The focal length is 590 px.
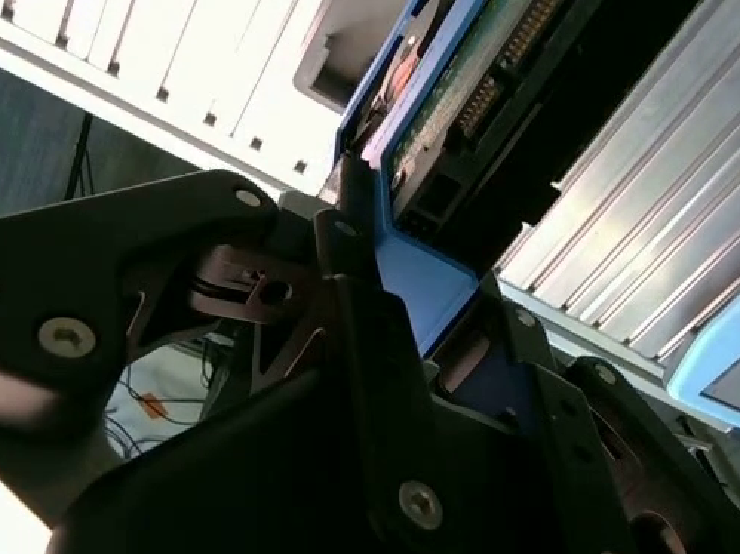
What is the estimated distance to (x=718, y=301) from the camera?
0.549 metres

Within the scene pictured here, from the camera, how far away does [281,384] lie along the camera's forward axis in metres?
0.082

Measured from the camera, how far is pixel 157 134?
0.460 m

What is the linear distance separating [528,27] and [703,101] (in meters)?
0.416

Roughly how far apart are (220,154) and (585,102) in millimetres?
400

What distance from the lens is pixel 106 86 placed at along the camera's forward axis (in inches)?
17.36

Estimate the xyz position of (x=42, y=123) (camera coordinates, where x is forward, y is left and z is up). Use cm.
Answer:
(128.0, 73.0, 34.2)

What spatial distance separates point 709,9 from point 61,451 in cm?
49.1

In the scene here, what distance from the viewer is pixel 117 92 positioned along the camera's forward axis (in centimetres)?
44.4

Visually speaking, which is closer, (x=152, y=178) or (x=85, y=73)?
(x=85, y=73)

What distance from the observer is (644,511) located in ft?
0.339

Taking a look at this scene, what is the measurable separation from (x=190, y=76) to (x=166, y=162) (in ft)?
3.160

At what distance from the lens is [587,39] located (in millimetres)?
108

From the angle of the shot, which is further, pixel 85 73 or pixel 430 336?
pixel 85 73

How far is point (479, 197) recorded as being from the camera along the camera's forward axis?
0.411 feet

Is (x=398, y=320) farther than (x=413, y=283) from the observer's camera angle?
No

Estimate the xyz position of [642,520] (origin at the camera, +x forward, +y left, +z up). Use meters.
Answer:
(0.103, -0.047, -0.042)

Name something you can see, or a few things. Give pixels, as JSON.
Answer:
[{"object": "disk", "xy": [404, 68]}]
